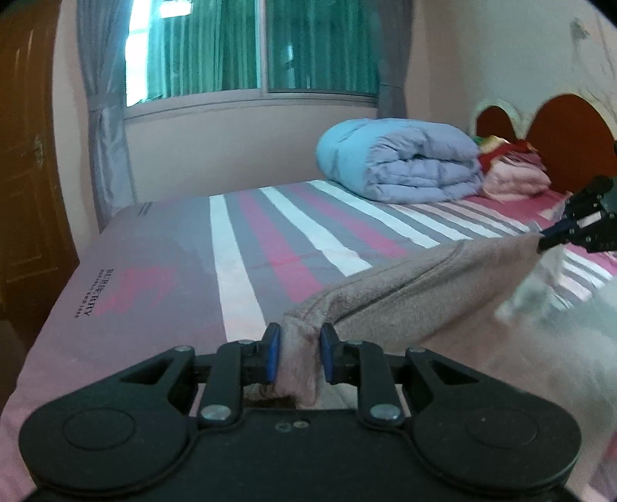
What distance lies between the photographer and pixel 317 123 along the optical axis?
1.561 m

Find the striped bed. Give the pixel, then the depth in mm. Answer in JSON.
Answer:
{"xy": [270, 239], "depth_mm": 634}

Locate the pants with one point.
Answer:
(424, 278)

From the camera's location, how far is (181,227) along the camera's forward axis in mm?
731

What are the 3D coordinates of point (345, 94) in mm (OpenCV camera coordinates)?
(253, -1035, 1576)

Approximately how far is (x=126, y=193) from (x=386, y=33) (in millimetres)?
1764

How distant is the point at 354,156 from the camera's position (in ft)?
2.925

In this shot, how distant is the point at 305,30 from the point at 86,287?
1.756 m

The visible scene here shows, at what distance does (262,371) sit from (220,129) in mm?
1527

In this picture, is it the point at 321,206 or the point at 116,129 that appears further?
the point at 116,129

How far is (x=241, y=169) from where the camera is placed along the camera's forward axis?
1.489 meters

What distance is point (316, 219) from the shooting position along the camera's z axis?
74.5 centimetres

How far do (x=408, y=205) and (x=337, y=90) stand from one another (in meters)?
1.160

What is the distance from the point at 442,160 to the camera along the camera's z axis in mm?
889

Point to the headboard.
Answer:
(567, 135)

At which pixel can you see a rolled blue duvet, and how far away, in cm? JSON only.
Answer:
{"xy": [401, 160], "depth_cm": 85.4}

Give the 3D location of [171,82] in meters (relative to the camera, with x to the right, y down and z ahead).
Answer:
(-0.725, -0.967, 1.222)

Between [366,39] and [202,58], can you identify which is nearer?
[202,58]

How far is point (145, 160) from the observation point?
1.263 m

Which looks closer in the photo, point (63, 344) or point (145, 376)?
point (145, 376)

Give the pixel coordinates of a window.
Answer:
[251, 50]

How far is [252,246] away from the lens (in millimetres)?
608
